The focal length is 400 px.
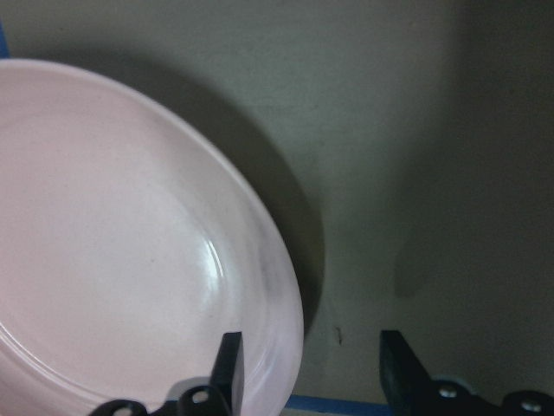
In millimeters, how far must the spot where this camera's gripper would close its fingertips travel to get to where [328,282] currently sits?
31

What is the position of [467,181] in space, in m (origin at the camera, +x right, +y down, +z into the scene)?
(0.070, -0.010, 0.149)

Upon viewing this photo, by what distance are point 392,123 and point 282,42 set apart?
4.9cm

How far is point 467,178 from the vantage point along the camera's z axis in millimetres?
148

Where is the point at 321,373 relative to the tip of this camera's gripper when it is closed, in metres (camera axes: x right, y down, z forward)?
(0.008, 0.024, 0.037)

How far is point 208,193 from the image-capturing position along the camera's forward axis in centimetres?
16.7

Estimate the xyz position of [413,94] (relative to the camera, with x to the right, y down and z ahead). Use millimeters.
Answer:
(47, -39, 141)

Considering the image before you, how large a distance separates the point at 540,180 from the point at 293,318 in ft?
0.362

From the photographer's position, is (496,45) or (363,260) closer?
(496,45)

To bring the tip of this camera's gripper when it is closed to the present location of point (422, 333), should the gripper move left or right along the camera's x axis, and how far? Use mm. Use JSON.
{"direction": "right", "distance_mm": 51}

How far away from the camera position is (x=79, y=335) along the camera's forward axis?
0.215 meters

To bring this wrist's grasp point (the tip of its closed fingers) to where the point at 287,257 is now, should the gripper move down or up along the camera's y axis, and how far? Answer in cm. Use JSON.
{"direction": "up", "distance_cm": 3.7}

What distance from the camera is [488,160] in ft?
0.475

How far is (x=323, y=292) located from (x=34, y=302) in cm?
15.4

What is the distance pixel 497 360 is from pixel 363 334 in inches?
2.33

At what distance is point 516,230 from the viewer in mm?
152

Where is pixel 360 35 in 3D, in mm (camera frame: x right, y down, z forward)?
(27, -59, 136)

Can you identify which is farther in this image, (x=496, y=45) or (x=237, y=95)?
(x=237, y=95)

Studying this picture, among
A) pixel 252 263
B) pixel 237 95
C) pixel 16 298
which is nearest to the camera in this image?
pixel 237 95

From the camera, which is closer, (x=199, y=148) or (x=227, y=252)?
(x=199, y=148)

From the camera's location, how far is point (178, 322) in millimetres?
200

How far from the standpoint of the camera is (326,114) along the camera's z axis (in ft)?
0.488

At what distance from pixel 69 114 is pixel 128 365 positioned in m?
0.135

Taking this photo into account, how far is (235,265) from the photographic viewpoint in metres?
0.180

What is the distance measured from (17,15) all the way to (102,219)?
8.8 centimetres

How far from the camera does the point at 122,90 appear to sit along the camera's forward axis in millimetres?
149

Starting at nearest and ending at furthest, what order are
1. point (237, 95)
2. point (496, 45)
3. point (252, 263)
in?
point (496, 45), point (237, 95), point (252, 263)
